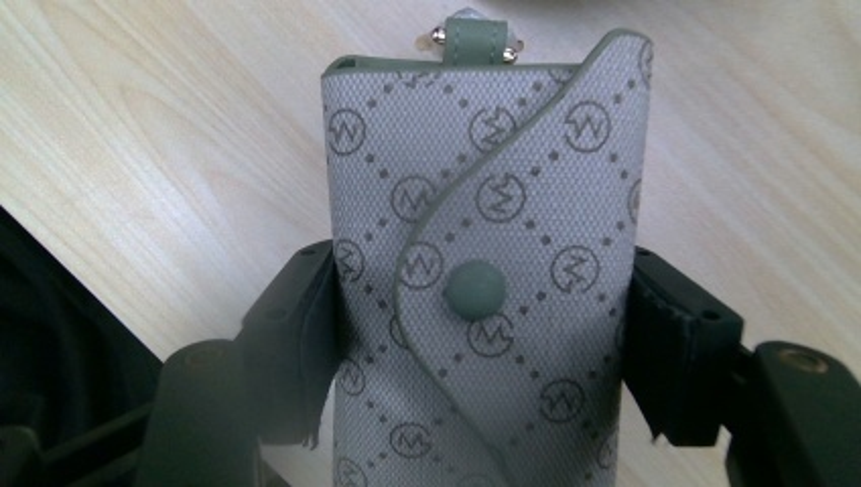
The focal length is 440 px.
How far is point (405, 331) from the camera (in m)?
0.07
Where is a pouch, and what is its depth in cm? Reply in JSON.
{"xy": [488, 274], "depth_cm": 7.0}
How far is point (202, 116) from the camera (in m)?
0.16
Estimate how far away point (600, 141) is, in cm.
6.7
